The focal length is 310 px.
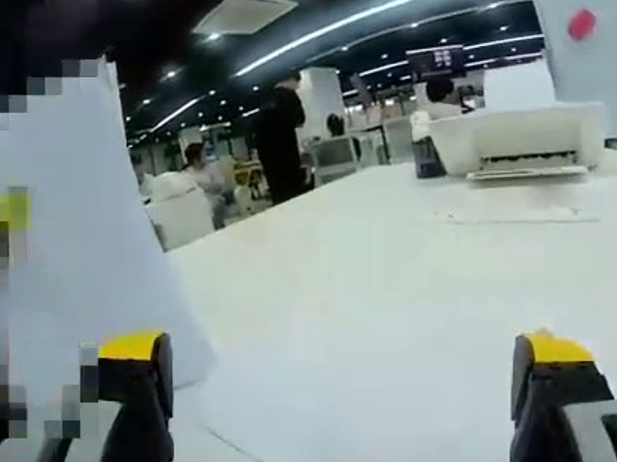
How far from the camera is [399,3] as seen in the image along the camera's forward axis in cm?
331.9

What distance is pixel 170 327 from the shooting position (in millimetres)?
230

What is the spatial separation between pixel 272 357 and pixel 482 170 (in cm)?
63.1

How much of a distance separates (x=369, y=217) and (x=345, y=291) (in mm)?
256

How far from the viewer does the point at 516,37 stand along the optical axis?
3.650m

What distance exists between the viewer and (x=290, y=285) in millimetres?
368

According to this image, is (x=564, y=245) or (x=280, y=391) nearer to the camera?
(x=280, y=391)

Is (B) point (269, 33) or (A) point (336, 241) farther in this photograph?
(B) point (269, 33)

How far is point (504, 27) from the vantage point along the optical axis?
3.705 meters

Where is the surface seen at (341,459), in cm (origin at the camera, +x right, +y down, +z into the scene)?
(1.3, 12.6, 13.6)

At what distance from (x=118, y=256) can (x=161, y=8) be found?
3527 millimetres

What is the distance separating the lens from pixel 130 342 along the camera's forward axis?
9.1 centimetres

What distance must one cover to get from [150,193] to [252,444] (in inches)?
85.48

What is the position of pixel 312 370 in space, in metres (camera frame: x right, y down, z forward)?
(0.001, 0.105, 0.217)

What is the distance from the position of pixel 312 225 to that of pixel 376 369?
0.411 m

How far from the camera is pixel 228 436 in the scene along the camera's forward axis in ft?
0.546

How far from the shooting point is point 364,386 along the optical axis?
188 mm

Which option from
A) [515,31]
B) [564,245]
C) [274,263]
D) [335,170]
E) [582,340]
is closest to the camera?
[582,340]

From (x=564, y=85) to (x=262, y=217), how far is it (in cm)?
95.7

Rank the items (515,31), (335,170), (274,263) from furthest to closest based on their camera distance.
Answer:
(515,31)
(335,170)
(274,263)

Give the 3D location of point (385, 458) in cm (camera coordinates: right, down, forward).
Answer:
(3.6, 12.2, 13.0)

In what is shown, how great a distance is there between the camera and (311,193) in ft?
2.965

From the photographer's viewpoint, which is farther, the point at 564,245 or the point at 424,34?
the point at 424,34
